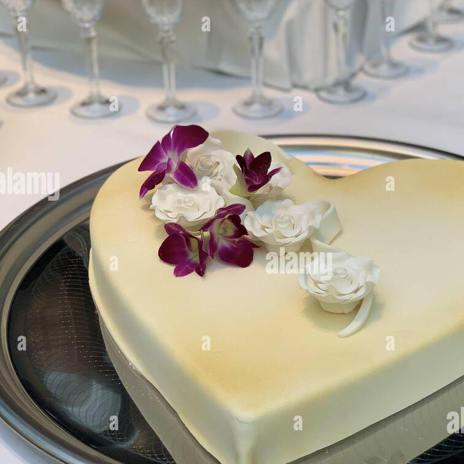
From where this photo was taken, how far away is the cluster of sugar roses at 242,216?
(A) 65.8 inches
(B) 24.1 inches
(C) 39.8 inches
C

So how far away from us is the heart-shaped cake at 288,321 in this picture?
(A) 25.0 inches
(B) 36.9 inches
B

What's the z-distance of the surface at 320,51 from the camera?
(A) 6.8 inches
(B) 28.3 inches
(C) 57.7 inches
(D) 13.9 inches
C

